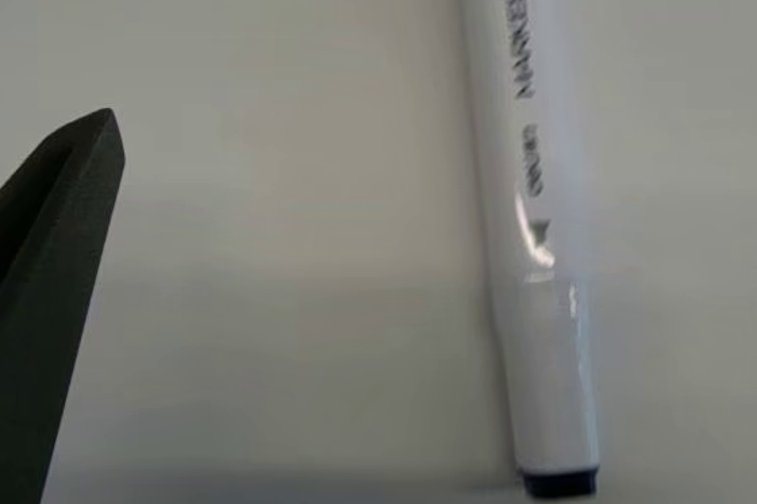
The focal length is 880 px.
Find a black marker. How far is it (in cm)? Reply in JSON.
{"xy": [515, 95], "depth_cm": 17.2}
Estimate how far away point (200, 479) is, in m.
0.16
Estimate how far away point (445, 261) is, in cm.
17.5
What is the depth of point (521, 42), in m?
0.17
